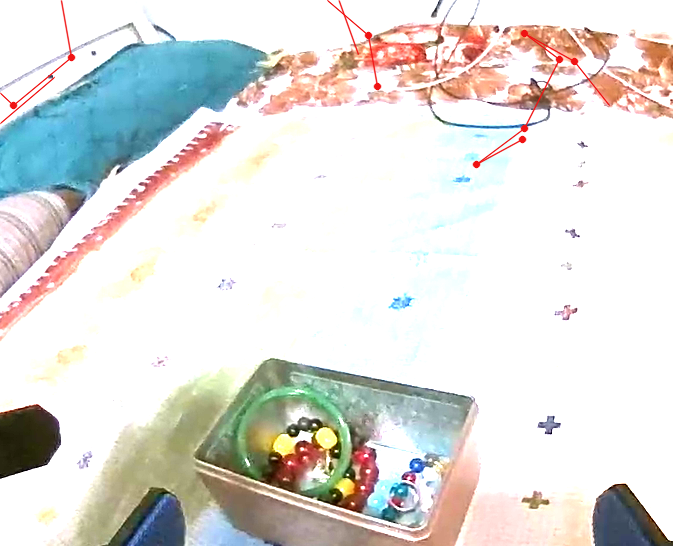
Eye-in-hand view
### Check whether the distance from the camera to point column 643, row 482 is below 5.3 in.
No

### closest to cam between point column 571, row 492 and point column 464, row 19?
point column 571, row 492

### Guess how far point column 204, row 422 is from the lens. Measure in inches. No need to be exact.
15

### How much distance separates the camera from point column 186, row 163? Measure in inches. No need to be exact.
35

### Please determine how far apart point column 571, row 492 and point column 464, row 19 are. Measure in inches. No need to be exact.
40

